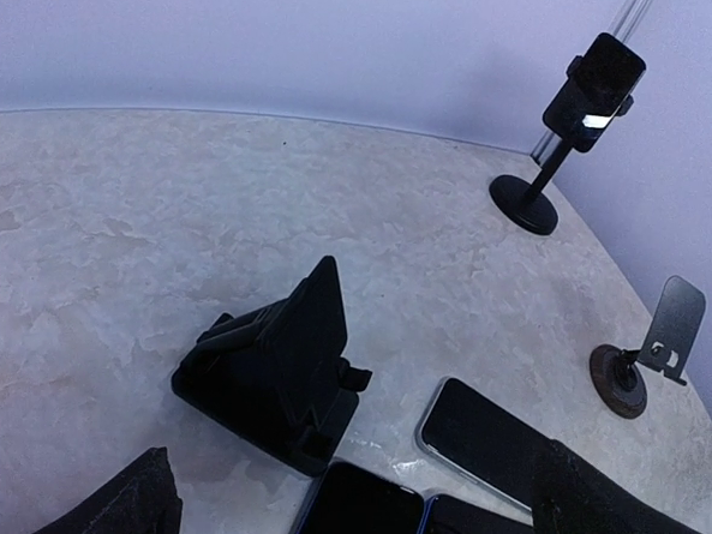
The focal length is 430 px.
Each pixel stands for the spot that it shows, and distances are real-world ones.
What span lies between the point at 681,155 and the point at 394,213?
500 mm

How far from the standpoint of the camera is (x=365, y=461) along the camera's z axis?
263 mm

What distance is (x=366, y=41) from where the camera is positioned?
0.50 metres

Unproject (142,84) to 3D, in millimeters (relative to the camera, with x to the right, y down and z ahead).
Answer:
(-262, -224, 444)

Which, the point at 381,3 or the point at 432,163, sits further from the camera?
the point at 432,163

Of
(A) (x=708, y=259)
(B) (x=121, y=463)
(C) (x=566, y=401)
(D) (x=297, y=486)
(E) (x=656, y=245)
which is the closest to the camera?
(B) (x=121, y=463)

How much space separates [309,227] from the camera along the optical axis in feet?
1.30

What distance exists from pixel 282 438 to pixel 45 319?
0.19m

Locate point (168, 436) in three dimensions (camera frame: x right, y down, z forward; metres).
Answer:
(-0.114, 0.104, 0.229)

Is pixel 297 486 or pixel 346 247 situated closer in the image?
pixel 297 486

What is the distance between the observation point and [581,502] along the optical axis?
0.226 feet

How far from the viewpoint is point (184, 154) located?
16.05 inches

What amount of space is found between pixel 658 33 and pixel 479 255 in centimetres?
54.6

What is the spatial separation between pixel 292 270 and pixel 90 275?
0.17 meters

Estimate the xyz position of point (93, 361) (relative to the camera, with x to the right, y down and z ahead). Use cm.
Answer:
(-17.4, 6.3, 24.0)

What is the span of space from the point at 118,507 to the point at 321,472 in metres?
0.20

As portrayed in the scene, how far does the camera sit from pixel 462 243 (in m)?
0.46

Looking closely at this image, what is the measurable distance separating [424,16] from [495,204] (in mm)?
274

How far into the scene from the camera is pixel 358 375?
265mm

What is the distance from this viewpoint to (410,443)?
0.928ft

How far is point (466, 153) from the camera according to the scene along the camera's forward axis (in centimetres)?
63.0

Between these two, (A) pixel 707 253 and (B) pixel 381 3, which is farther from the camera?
(A) pixel 707 253

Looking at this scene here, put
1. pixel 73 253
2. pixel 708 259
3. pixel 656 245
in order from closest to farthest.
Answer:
pixel 73 253, pixel 708 259, pixel 656 245
